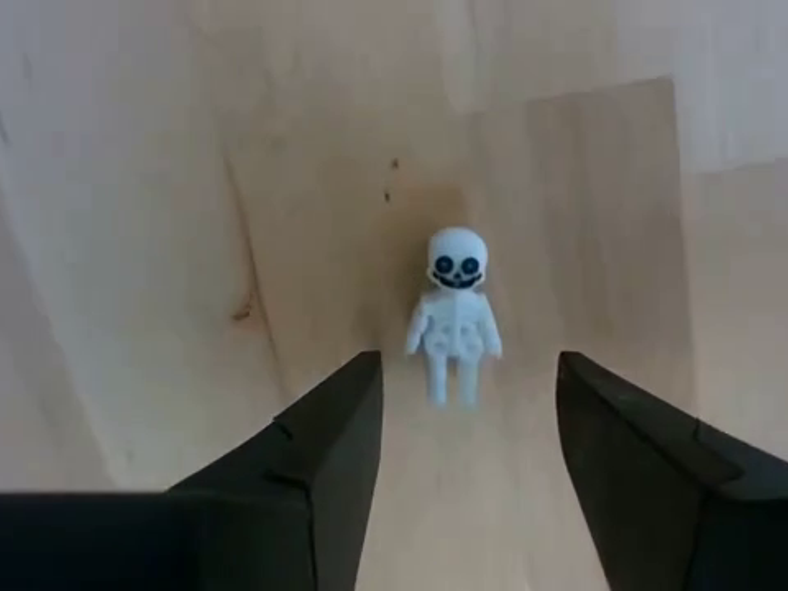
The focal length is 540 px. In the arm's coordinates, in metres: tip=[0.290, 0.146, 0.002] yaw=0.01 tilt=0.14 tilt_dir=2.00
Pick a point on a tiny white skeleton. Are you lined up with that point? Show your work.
Tiny white skeleton: pixel (455, 312)
Where the gripper would land: (483, 384)
Gap right in the picture ~ -0.006 m
Gap up in the picture ~ 0.016 m
Picture right, in the arm's axes = (cos(yaw), sin(yaw)) = (cos(0.01), sin(0.01)) = (1.000, 0.010)
Picture up, in the arm's axes = (-sin(yaw), cos(yaw)) = (-0.010, 1.000)
Move = gap right * picture right + gap up * picture up = -0.006 * (1.000, 0.010) + 0.016 * (-0.010, 1.000) = (-0.006, 0.016) m
Goal = tip + move = (0.290, 0.146) + (-0.006, 0.016) = (0.284, 0.162) m
Distance to move = sqrt((-0.006)**2 + 0.016**2) = 0.017 m
Lined up (within 0.02 m)? 0.017 < 0.02, so yes
